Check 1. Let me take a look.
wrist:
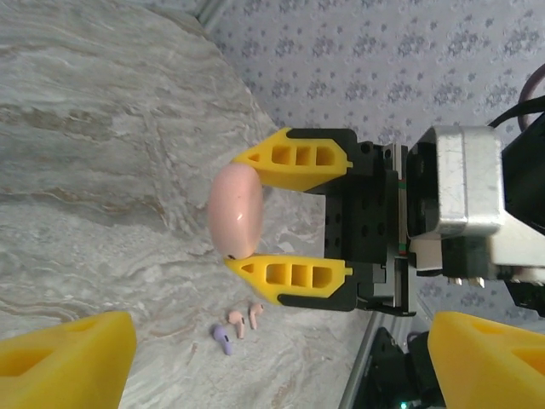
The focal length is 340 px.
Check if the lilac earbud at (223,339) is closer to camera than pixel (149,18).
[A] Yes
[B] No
[A] Yes
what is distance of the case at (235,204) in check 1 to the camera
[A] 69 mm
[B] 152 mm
[B] 152 mm
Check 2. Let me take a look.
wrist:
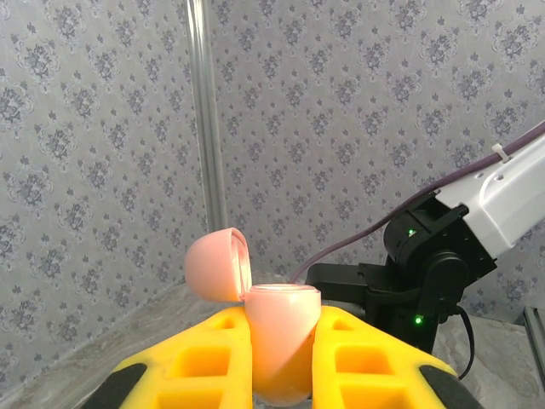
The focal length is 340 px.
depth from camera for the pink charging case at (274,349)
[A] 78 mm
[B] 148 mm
[A] 78 mm
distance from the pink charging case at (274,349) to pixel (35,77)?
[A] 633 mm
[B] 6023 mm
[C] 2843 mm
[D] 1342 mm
[A] 633 mm
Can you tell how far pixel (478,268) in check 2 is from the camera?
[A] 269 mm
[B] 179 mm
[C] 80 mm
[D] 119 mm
[A] 269 mm
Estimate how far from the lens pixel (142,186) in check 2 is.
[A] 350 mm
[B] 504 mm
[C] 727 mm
[C] 727 mm
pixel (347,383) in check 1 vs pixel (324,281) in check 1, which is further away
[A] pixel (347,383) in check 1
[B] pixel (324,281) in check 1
[A] pixel (347,383) in check 1
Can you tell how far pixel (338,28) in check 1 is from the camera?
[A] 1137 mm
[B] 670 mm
[B] 670 mm
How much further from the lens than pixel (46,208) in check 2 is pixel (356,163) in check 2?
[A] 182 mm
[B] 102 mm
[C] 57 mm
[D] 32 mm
[A] 182 mm
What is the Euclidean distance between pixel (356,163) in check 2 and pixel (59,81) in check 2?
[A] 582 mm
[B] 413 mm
[A] 582 mm
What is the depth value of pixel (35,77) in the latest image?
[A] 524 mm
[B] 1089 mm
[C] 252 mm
[A] 524 mm
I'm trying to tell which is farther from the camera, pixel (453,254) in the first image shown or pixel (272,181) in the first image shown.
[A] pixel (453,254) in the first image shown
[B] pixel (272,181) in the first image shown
[B] pixel (272,181) in the first image shown
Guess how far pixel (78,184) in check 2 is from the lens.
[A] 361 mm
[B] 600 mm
[B] 600 mm
